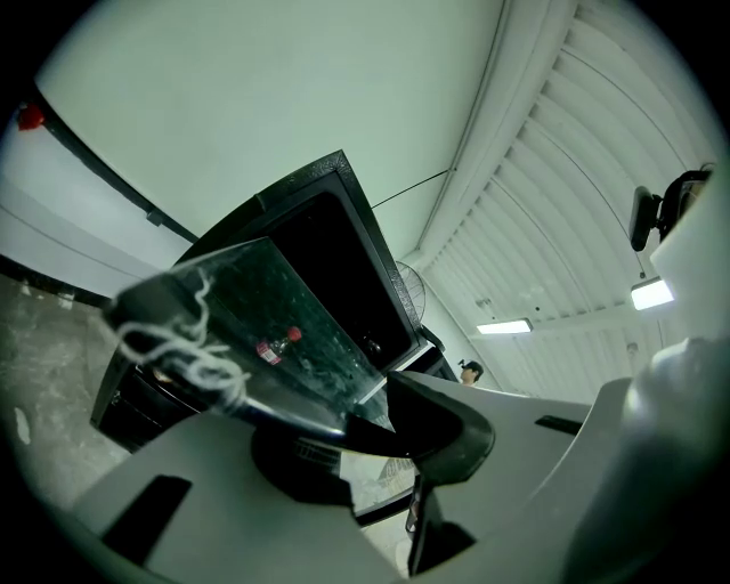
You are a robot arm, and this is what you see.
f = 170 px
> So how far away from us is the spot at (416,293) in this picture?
The spot at (416,293) is at a depth of 111.2 cm.
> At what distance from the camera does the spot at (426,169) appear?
From where the picture was taken, the spot at (426,169) is about 121.3 cm away.
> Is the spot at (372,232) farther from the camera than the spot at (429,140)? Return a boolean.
false
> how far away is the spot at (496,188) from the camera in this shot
The spot at (496,188) is at a depth of 137.1 cm.
